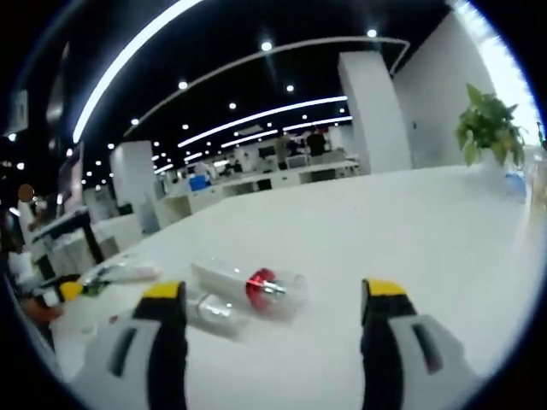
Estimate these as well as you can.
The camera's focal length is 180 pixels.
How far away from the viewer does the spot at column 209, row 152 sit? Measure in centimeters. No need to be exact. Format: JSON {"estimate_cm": 497}
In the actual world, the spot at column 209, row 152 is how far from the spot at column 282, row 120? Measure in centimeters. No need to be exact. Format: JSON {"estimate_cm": 234}
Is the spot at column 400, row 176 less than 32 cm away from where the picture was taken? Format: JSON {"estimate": false}
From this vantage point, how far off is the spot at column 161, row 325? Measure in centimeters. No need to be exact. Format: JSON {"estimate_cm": 6}
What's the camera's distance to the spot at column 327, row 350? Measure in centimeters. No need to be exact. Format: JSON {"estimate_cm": 10}
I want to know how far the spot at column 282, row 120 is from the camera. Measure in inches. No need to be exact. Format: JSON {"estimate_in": 185}
